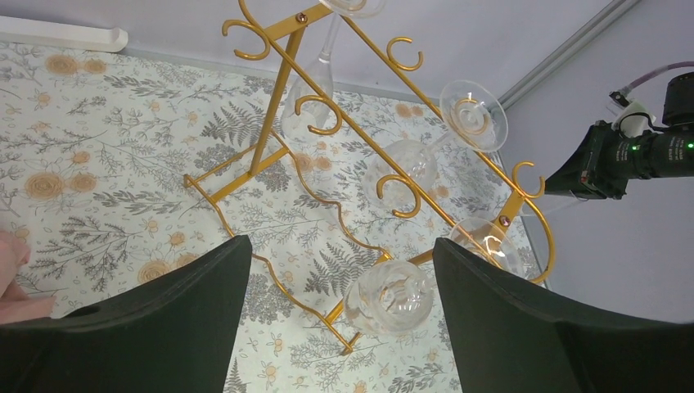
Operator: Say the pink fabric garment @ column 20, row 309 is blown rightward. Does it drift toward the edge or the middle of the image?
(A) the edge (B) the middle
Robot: B
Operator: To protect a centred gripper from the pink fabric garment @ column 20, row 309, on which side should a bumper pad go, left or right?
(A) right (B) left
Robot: B
